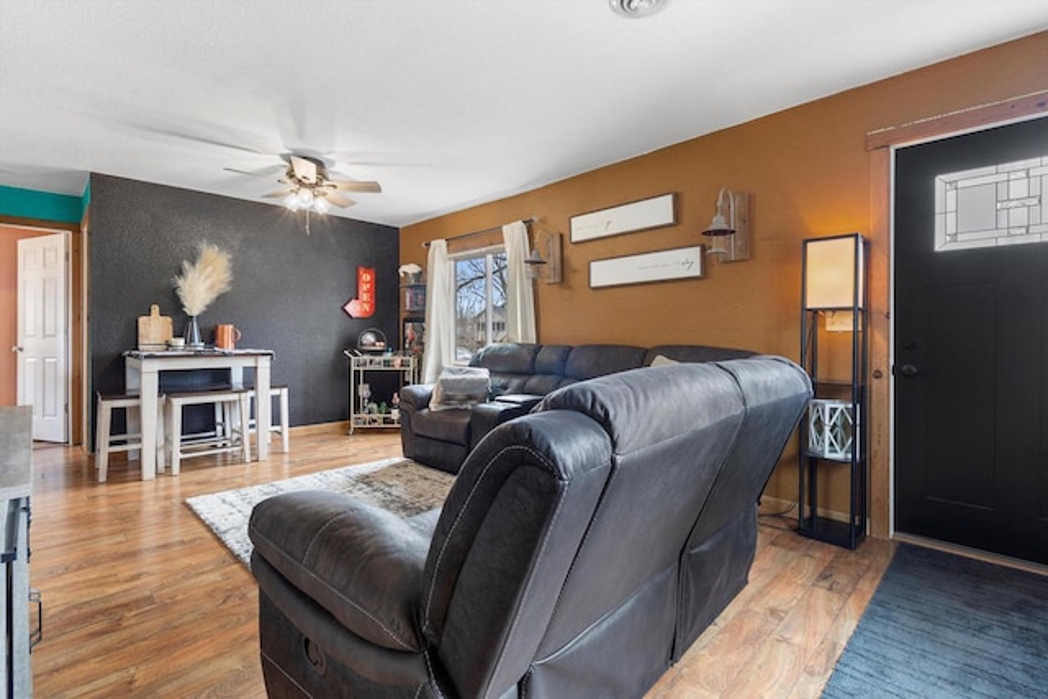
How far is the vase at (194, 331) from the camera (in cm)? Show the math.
Opposite edges: (193, 315), (193, 347)
Actual span ≈ 28.3 cm
Span in the image = 347 − 315 = 32 px
Focal length ≈ 510 px
Distance = focal length × actual span / span in the image = 510 × 28.3 / 32 = 451.0 cm
